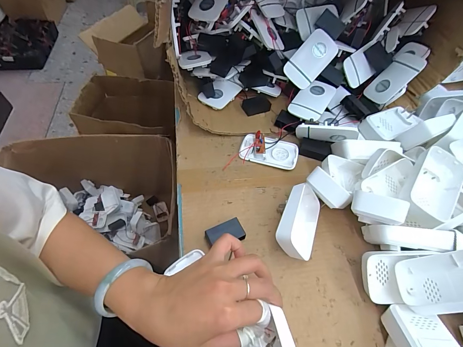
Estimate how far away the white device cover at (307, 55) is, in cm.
46.8
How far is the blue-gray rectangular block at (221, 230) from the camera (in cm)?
35.1
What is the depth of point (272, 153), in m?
0.428
